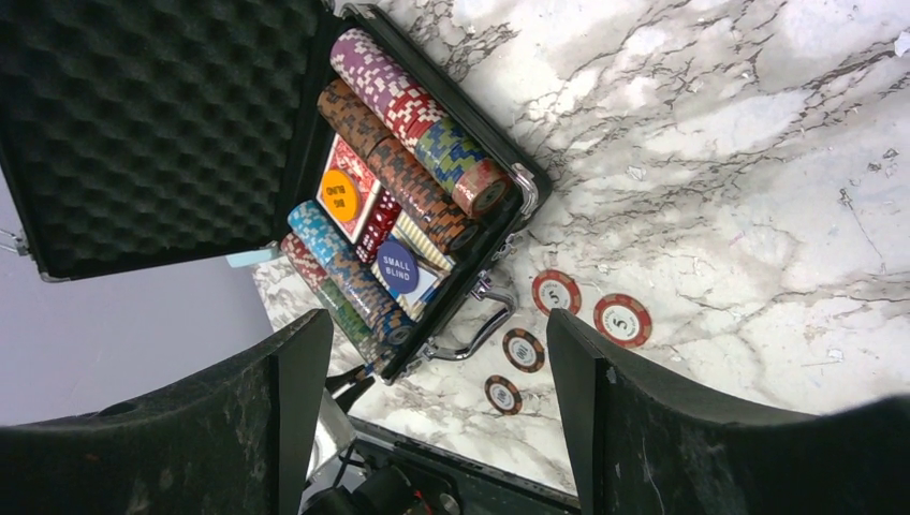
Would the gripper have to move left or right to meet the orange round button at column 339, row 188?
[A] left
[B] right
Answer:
A
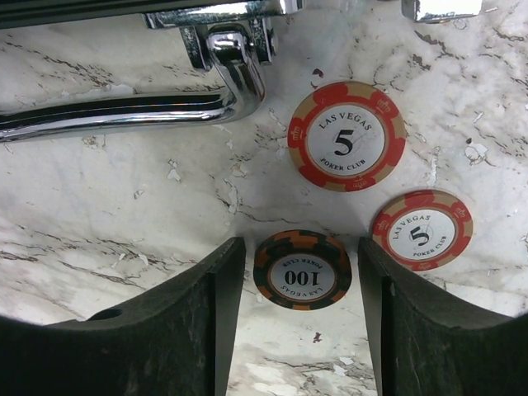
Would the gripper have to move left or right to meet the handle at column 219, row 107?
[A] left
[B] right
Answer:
A
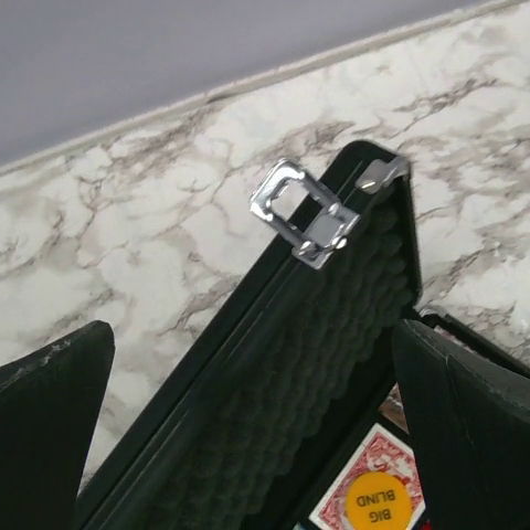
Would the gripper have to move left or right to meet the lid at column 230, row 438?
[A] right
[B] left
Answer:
B
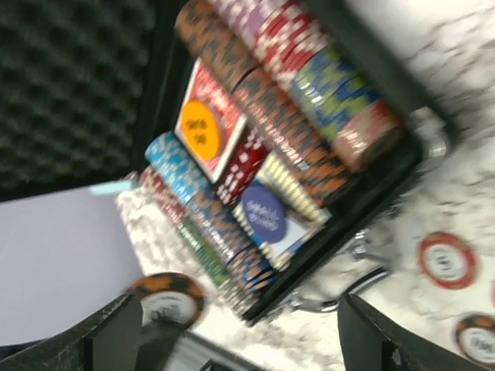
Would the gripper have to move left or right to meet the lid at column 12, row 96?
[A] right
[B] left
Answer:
B
